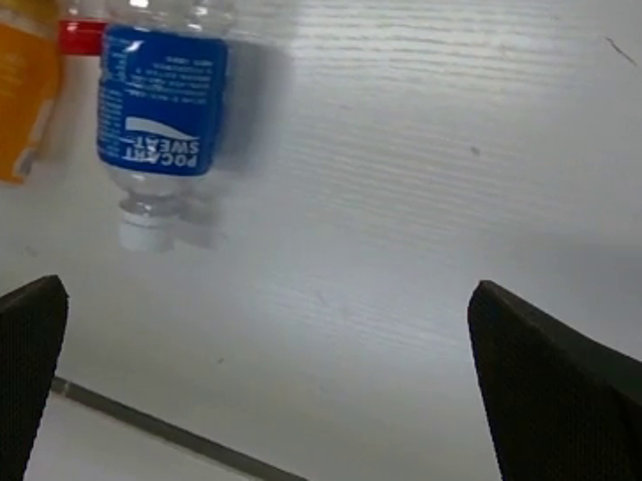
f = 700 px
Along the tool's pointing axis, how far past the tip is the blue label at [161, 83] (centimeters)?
~17.0 centimeters.
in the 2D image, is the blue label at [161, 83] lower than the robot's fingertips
No.
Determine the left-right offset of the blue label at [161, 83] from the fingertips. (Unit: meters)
Left by 0.057 meters.
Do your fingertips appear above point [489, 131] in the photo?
No.
